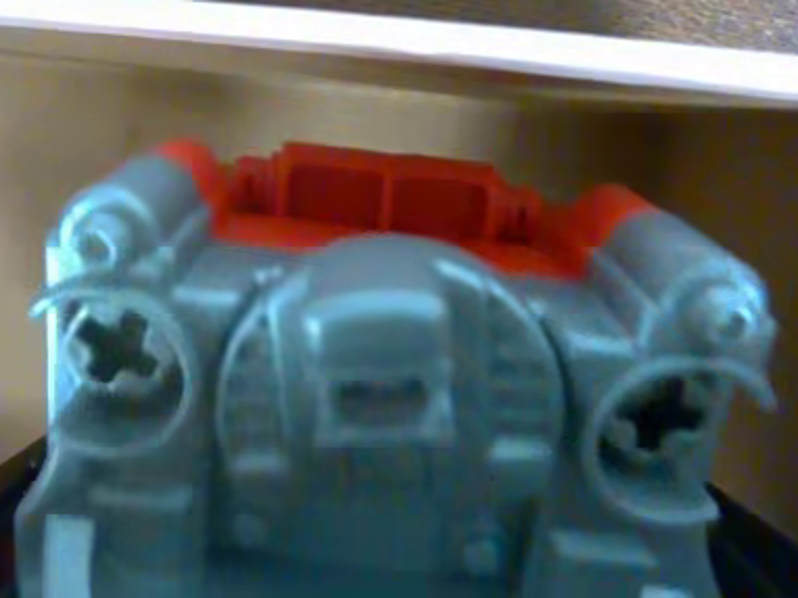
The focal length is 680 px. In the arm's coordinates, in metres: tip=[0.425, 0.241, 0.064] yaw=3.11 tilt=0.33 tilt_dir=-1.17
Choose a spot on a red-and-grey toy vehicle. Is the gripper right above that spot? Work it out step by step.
Red-and-grey toy vehicle: pixel (402, 366)
Going straight down, the gripper lands at: (318, 468)
Gap right in the picture ≈ 0.011 m
Gap up in the picture ≈ 0.024 m
Picture right, in the arm's axes = (cos(yaw), sin(yaw)) = (cos(3.11), sin(3.11)) = (-1.000, 0.032)
Picture up, in the arm's axes = (-sin(yaw), cos(yaw)) = (-0.032, -1.000)
Move = gap right * picture right + gap up * picture up = 0.011 * (-1.000, 0.032) + 0.024 * (-0.032, -1.000) = (-0.012, -0.024) m
Goal = tip + move = (0.425, 0.241) + (-0.012, -0.024) = (0.413, 0.217) m
Length of the move = sqrt((-0.012)^2 + (-0.024)^2) = 0.027 m
Lined up (within 0.02 m)? 0.027 >= 0.02, so no
